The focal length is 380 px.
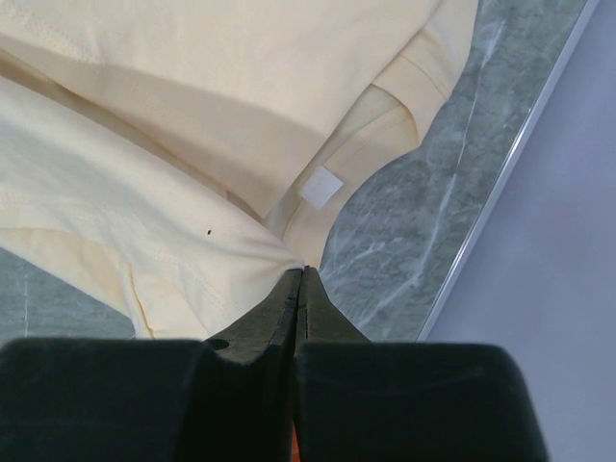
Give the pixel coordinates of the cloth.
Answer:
(192, 144)

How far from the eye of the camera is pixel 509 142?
0.989ft

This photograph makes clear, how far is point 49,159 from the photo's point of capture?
0.641ft

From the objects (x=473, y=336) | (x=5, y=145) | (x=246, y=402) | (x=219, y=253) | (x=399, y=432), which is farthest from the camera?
(x=473, y=336)

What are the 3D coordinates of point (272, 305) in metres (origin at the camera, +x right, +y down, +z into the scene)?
(-0.012, 0.021, 0.102)

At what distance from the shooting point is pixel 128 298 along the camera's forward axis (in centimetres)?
24.3

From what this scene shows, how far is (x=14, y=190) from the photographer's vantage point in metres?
0.21

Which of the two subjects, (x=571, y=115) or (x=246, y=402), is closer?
(x=246, y=402)

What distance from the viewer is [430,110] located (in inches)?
10.02

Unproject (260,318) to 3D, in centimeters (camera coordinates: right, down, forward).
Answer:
(-1.4, 2.2, 9.2)

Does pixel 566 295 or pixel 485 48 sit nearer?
pixel 485 48

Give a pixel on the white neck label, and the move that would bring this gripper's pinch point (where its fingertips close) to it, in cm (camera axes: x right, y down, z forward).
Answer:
(320, 186), offset (0.8, -4.7, 10.0)

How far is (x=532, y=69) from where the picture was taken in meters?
0.28

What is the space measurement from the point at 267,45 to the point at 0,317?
0.24 m

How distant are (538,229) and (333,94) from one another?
21.5 centimetres

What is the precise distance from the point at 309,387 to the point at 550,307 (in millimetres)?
329

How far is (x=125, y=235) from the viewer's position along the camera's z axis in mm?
217

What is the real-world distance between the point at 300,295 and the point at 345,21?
181 mm

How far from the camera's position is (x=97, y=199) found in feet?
0.68
